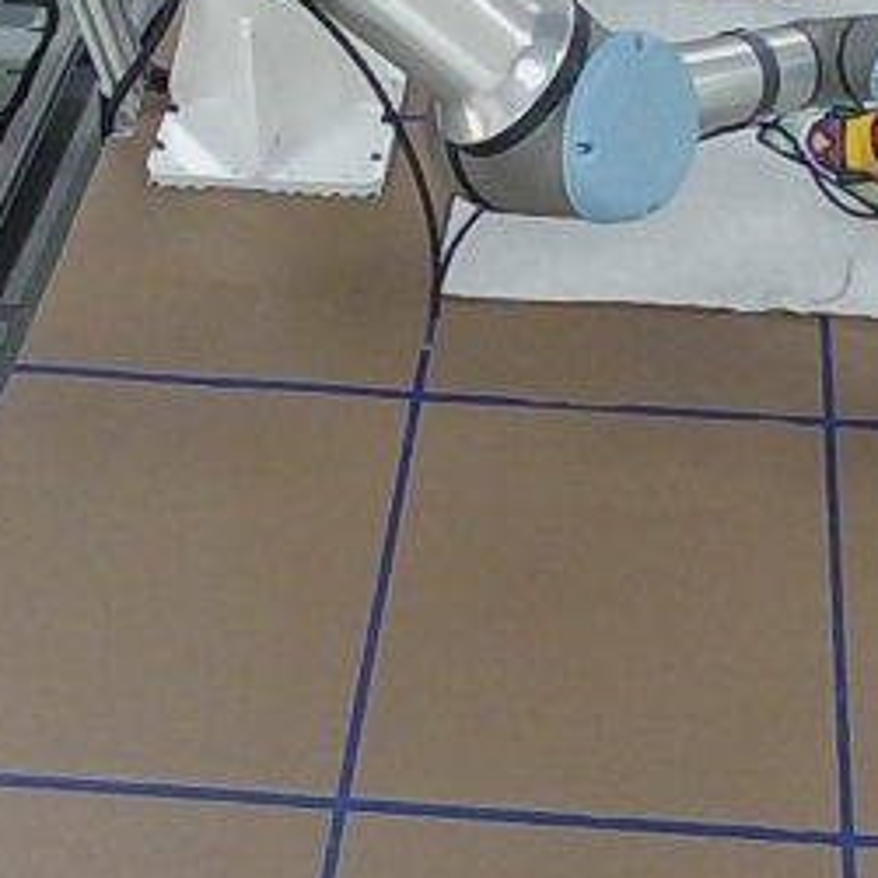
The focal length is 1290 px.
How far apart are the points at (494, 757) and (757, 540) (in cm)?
30.4
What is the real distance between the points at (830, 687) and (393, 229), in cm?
67.1
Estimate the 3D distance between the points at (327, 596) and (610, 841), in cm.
32.7
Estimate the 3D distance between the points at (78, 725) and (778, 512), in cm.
62.7
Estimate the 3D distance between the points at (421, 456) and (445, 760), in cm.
30.3
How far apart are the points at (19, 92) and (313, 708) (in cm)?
200.0
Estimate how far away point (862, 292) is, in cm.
131.0
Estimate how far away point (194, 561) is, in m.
1.151
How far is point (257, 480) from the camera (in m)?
1.195
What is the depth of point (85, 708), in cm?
106.7
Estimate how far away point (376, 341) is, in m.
1.296
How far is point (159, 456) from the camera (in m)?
1.216
